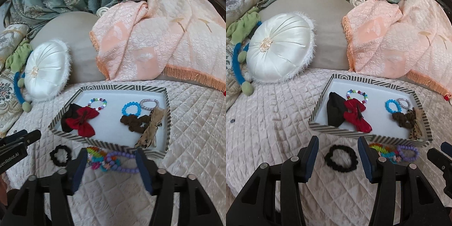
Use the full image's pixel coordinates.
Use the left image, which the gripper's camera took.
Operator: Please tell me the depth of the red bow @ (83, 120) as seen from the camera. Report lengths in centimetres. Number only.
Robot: 27.8
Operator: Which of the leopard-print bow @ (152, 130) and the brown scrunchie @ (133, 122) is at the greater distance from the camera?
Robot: brown scrunchie
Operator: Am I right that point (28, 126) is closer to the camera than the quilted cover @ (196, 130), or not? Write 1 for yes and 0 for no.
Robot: 0
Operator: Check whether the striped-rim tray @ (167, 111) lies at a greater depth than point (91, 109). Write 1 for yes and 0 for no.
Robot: 0
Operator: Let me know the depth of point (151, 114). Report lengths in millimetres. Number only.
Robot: 280
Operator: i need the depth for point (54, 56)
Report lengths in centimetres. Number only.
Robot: 43.0
